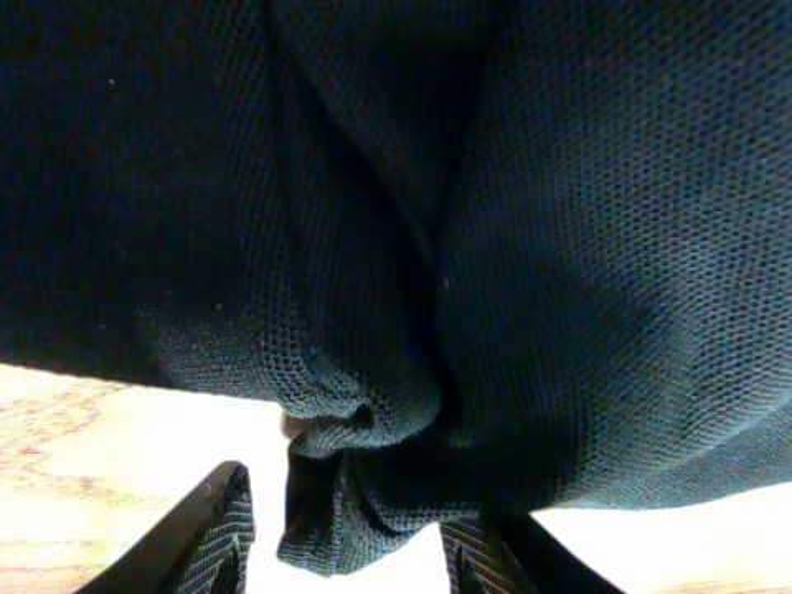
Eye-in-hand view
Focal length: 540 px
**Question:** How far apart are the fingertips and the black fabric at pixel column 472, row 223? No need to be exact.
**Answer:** Close to 6 centimeters.

